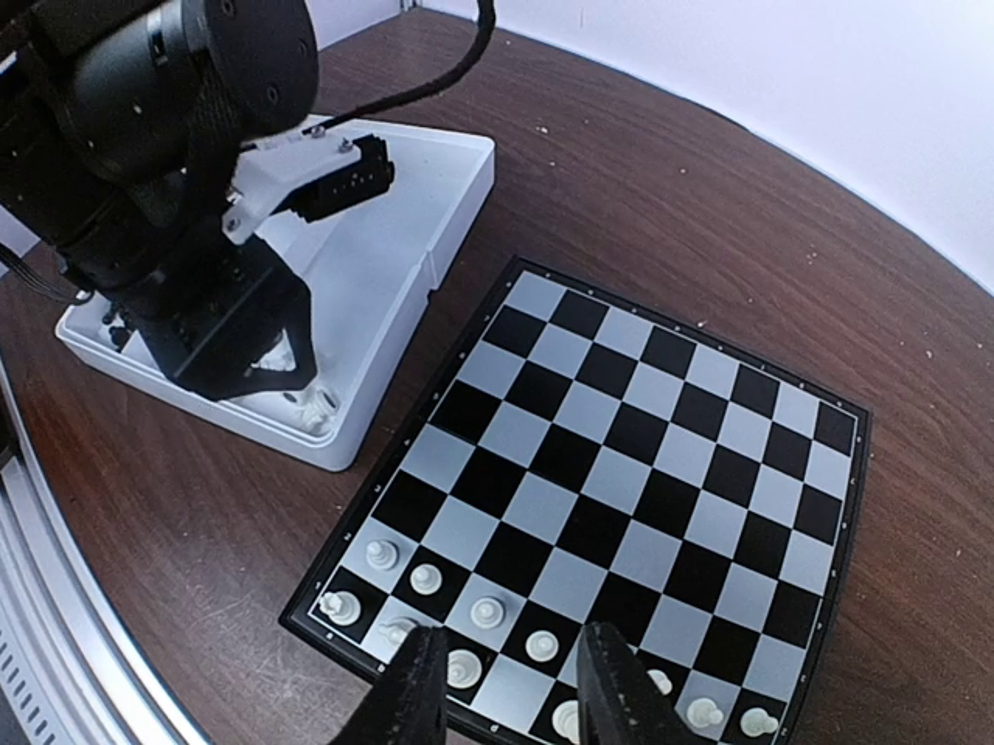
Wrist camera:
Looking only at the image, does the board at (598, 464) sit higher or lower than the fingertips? The board at (598, 464) is higher in the image.
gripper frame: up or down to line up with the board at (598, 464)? To aim directly at the board at (598, 464), the end effector must shift, in its own frame, down.
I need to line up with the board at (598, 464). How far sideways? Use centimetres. Best guess: 5.0 cm to the right.
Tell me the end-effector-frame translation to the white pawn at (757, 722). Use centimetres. It's 12.9 cm to the right, 16.5 cm down and 5.5 cm forward in the gripper's frame.
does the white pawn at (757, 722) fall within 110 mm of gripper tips no
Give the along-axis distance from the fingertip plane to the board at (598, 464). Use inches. 7.1 in.
